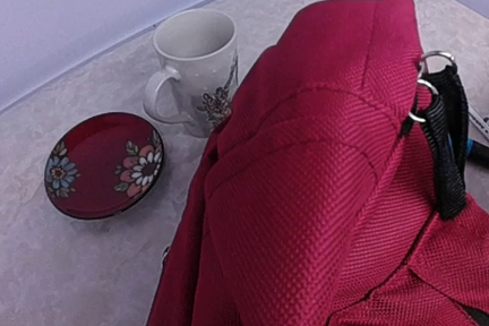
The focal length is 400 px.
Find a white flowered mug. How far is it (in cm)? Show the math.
Location: (194, 43)
Edges: (185, 126), (202, 10)
Apparent size = √((202 - 185)² + (126 - 10)²) = 117 px
Real size ≈ 14.1 cm
Depth = focal length × real size / apparent size = 400 × 14.1 / 117 = 48.2 cm
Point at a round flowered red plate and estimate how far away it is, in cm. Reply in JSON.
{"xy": [106, 162], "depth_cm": 46.4}
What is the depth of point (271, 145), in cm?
8.8
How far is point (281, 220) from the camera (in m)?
0.076
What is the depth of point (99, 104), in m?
0.541
